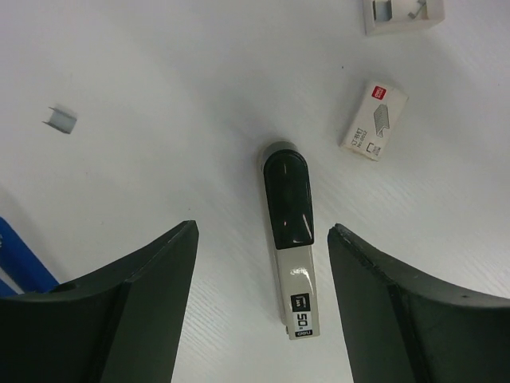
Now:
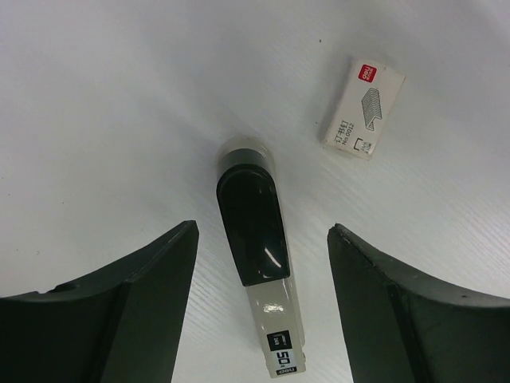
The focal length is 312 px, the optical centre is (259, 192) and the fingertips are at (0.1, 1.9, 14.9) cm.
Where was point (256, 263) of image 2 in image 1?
[289, 230]
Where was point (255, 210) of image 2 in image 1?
[292, 185]
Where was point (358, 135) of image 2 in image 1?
[370, 140]
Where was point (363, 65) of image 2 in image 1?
[376, 87]
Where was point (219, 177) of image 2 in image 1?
[264, 161]
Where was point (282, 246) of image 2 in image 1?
[311, 217]
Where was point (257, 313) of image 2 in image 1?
[285, 275]
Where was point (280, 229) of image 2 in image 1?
[310, 203]
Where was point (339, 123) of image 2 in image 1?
[355, 130]
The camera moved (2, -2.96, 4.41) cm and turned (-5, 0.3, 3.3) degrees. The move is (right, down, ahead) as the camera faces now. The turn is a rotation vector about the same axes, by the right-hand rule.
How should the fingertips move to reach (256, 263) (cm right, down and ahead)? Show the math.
In image 1: (289, 230)
Lens distortion: small
Corrected for the turn = (289, 230) rotated by (5, -0.3, -3.3) degrees = (289, 201)
Parallax in y = 201 - 263 = -62 px
Pixels from centre = 201 - 192 = 9 px
Depth = (focal length · move down - pixels from centre · move ahead) / parallax = (312 · (-2.96) - 9 · 4.41) / (-62) = (-923.52 - 39.69) / (-62) = -963.21 / (-62) = 15.5 cm
Right of the camera = (x - centre x) · depth / focal length = (256 - 259) · 15.5 / 312 = -0.1 cm
Down from the camera = (y - centre y) · depth / focal length = (263 - 192) · 15.5 / 312 = 3.5 cm
Offset = (right, down, depth) - fingertips = (-0.1, 3.5, 15.5) - (0.1, 1.9, 14.9) = (-0.2, 1.6, 0.6) cm
If I closed now, would that point be between the fingertips? maybe
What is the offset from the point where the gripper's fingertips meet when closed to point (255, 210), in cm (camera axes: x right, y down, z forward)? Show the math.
In image 1: (292, 185)
Lens distortion: small
Corrected for the turn = (292, 185) rotated by (5, -0.3, -3.3) degrees = (289, 156)
Parallax in y = 156 - 210 = -54 px
Pixels from centre = 156 - 192 = -36 px
Depth = (focal length · move down - pixels from centre · move ahead) / parallax = (312 · (-2.96) - (-36) · 4.41) / (-54) = (-923.52 - (-158.76)) / (-54) = -764.76 / (-54) = 14.2 cm
Right of the camera = (x - centre x) · depth / focal length = (255 - 259) · 14.2 / 312 = -0.2 cm
Down from the camera = (y - centre y) · depth / focal length = (210 - 192) · 14.2 / 312 = 0.8 cm
Offset = (right, down, depth) - fingertips = (-0.2, 0.8, 14.2) - (0.1, 1.9, 14.9) = (-0.3, -1.1, -0.7) cm
If I closed now, would that point be between the fingertips? maybe
